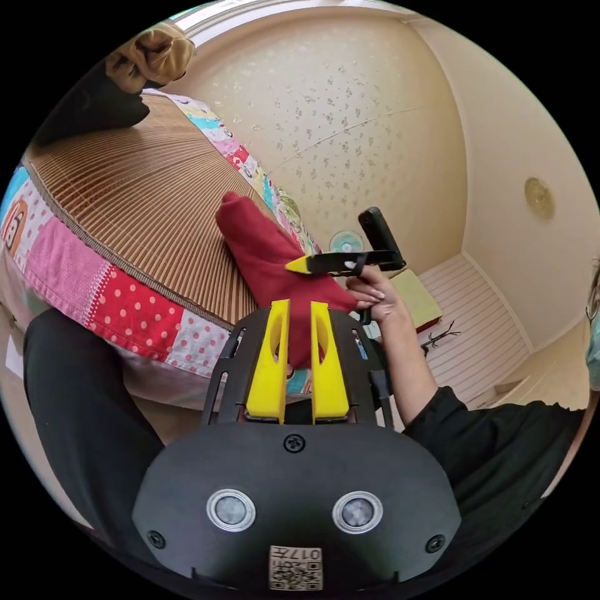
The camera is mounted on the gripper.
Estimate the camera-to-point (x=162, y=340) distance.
Its depth is about 20.0 cm.
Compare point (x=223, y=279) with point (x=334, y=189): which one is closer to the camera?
I'd say point (x=223, y=279).
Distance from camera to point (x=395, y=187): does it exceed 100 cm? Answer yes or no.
yes
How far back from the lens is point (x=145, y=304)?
18.4 cm, roughly.
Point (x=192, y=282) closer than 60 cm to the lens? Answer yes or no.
yes
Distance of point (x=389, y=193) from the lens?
The depth is 184.7 cm.
